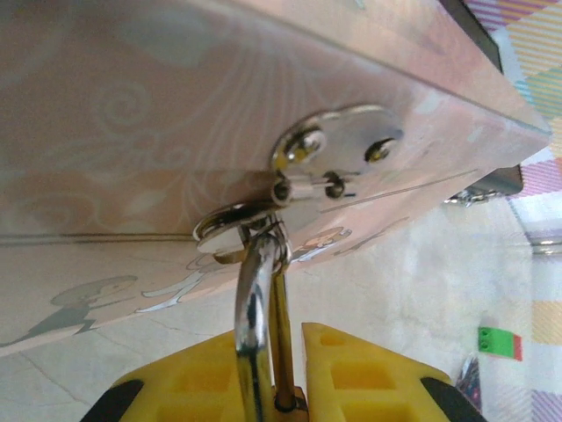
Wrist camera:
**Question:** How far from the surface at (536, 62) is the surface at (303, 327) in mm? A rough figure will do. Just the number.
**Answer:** 548

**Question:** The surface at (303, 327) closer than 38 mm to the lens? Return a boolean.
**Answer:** False

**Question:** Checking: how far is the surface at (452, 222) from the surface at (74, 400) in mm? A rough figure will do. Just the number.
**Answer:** 433

